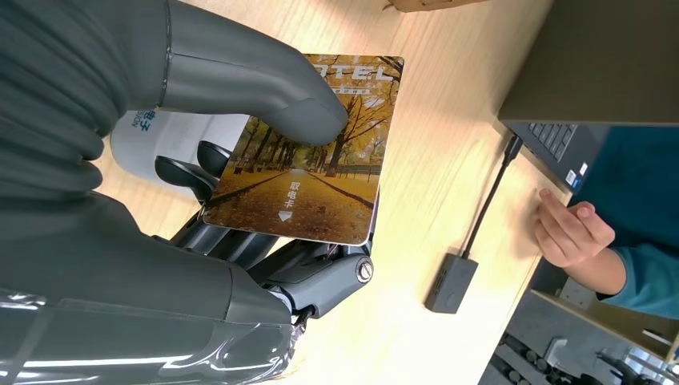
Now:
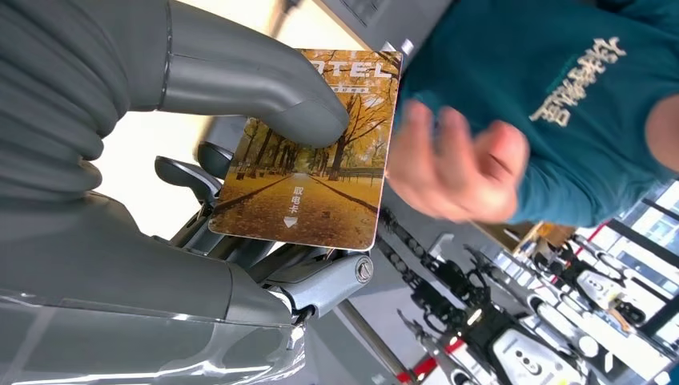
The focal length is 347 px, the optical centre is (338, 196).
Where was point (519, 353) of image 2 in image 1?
out of view
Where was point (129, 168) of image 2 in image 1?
[380, 325]
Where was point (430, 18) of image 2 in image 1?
[599, 139]
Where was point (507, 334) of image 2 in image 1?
out of view
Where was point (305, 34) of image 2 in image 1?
[510, 176]
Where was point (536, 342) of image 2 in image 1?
out of view
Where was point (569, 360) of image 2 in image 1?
out of view
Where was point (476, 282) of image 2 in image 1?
out of view
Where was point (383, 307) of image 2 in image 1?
out of view
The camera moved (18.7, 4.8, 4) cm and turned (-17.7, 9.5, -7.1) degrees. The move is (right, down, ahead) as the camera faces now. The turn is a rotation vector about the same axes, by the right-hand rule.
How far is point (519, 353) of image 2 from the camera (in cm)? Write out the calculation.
Same point in image 1: out of view, so can't triangulate
Depth by eye ≈ 171.6 cm
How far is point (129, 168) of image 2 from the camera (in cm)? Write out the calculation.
Same point in image 1: (380, 325)
Lens distortion: small
Without the rotation = (380, 325) rotated by (17.7, -9.5, 7.1) degrees = (312, 213)
Shift in x = 312 − 129 = 183 px
Pixels from centre = 312 − 338 = -26 px
Depth = (focal length × move right − pixels from centre × move ahead) ÷ shift = (347 × 18.7 − (-26) × 4) ÷ 183 = (6488.9 − (-104)) ÷ 183 = 6592.9 ÷ 183 = 36.0 cm
